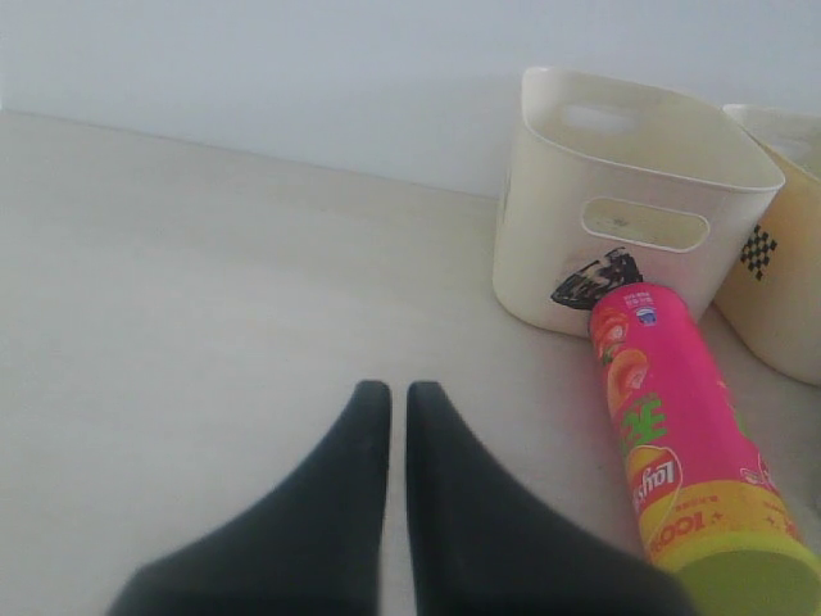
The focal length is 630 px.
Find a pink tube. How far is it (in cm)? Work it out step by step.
Location: (674, 430)
Edges: (632, 497), (745, 437)
Apparent span = sqrt((745 - 632)^2 + (497 - 437)^2) = 128 px
Real span ≈ 6.2 cm
Distance from the camera = focal length * real span / apparent span = 630 * 6.2 / 128 = 30.5 cm
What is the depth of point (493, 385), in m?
0.416
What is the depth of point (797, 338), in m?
0.460
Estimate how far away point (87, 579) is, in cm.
26.9
